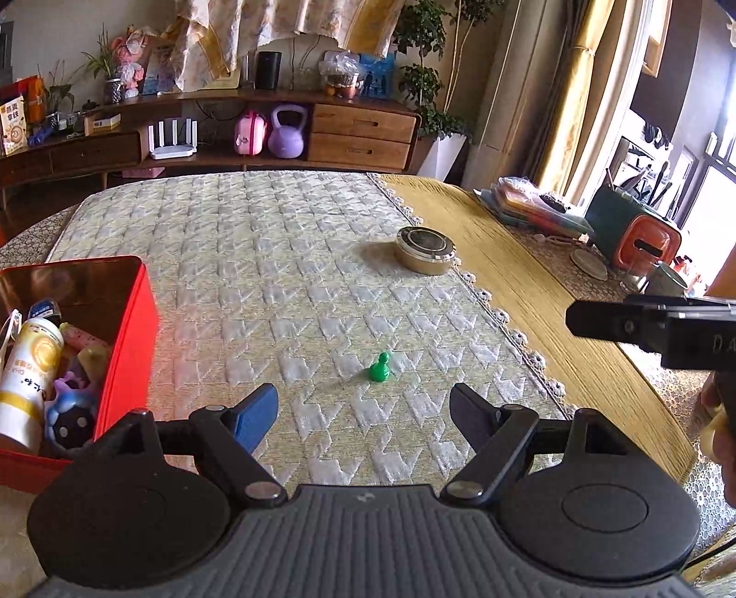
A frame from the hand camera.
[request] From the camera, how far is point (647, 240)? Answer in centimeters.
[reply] 47.7 cm
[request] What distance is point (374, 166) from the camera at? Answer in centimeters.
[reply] 162.3 cm
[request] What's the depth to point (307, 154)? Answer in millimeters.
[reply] 1522 mm
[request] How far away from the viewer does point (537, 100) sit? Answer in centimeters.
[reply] 138.1 cm
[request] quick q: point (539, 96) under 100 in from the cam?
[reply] yes
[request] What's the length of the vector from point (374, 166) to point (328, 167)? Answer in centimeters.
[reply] 22.9 cm
